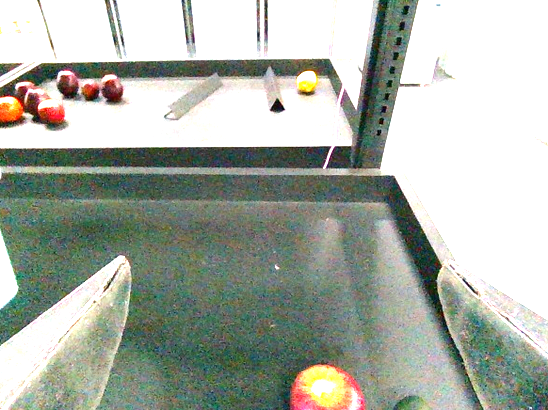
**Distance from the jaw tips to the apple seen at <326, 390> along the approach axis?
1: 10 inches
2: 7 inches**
2

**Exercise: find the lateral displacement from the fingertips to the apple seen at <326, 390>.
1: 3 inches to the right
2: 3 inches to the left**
1

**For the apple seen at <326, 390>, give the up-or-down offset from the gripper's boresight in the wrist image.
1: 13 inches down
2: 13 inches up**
1

